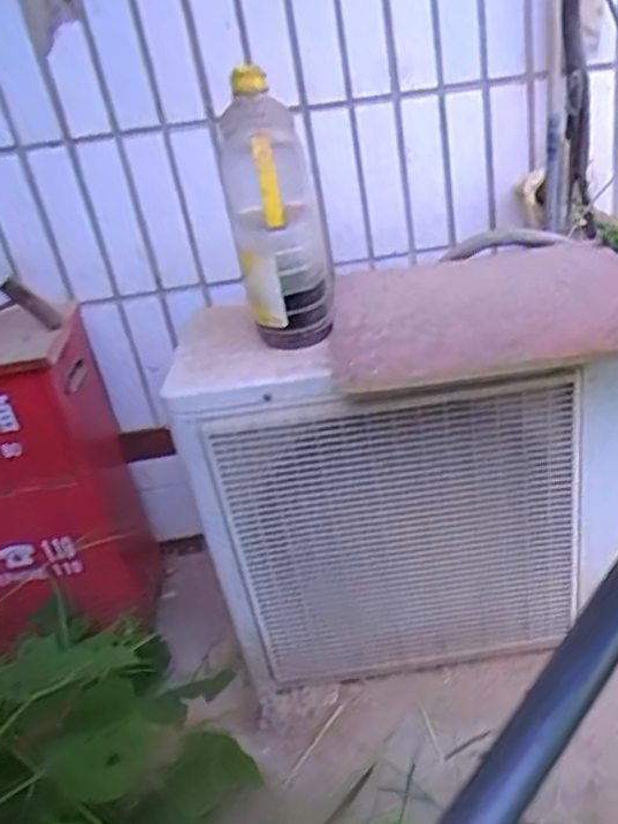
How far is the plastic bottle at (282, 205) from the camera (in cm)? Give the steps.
Opposite edges: (238, 65), (304, 346)
True span ≈ 34.2 cm
Span in pixels = √((304 - 238)² + (346 - 65)²) = 289 px
Focal length ≈ 730 px
Depth = focal length × true span / span in pixels = 730 × 34.2 / 289 = 86.4 cm
